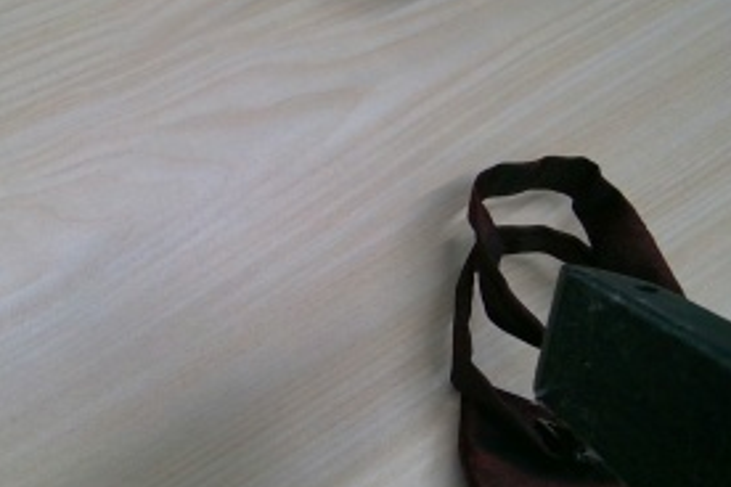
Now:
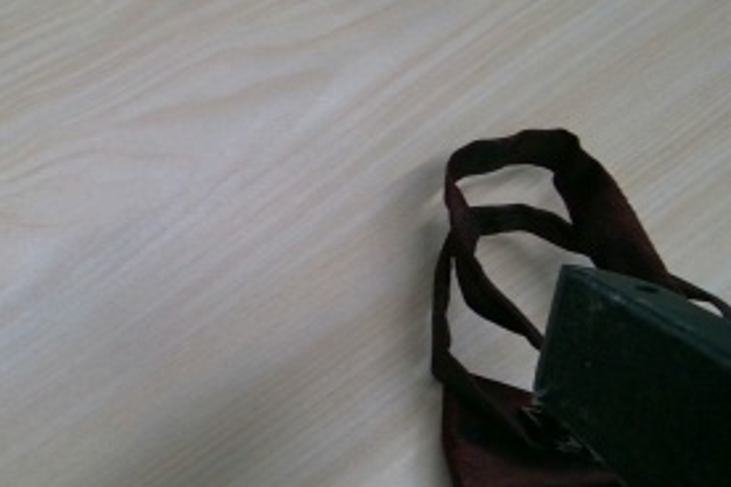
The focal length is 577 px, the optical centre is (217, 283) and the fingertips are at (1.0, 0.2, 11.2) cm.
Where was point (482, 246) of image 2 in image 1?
[505, 264]
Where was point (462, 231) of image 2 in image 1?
[487, 245]
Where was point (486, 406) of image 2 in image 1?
[505, 416]
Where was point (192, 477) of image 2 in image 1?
[213, 472]
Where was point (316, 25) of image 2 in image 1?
[350, 46]
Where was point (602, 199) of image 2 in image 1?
[621, 225]
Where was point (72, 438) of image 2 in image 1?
[99, 427]
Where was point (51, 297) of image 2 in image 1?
[85, 289]
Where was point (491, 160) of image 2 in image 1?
[513, 183]
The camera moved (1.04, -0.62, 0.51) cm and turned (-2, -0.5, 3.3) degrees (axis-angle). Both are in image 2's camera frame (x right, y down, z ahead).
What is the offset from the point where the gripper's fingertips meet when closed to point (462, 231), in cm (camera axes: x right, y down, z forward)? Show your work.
In image 1: (487, 245)
Lens distortion: small
With the camera's turn undone = (487, 245) rotated by (2, 0.5, -3.3) degrees = (491, 209)
Shift in x = 491 − 462 = 29 px
Pixels from centre = 491 − 217 = 274 px
Depth = (focal length × move right − pixels from centre × move ahead) / shift = (577 × 1.04 − 274 × 0.51) / 29 = (600.08 − 139.74) / 29 = 460.34 / 29 = 15.9 cm
Right of the camera = (x − centre x) × depth / focal length = (462 − 217) × 15.9 / 577 = 6.8 cm
Down from the camera = (y − centre y) × depth / focal length = (231 − 283) × 15.9 / 577 = -1.4 cm
Offset = (right, down, depth) − fingertips = (6.8, -1.4, 15.9) − (1.0, 0.2, 11.2) = (5.8, -1.6, 4.7) cm
Between the fingers? no
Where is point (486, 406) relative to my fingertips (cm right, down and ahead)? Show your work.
In image 1: (505, 416)
Lens distortion: small
With the camera's turn undone = (505, 416) rotated by (2, 0.5, -3.3) degrees = (516, 379)
Shift in x = 516 − 486 = 30 px
Pixels from centre = 516 − 217 = 299 px
Depth = (focal length × move right − pixels from centre × move ahead) / shift = (577 × 1.04 − 299 × 0.51) / 30 = (600.08 − 152.49) / 30 = 447.59 / 30 = 14.9 cm
Right of the camera = (x − centre x) × depth / focal length = (486 − 217) × 14.9 / 577 = 6.9 cm
Down from the camera = (y − centre y) × depth / focal length = (406 − 283) × 14.9 / 577 = 3.2 cm
Offset = (right, down, depth) − fingertips = (6.9, 3.2, 14.9) − (1.0, 0.2, 11.2) = (5.9, 3.0, 3.7) cm
Between the fingers? no
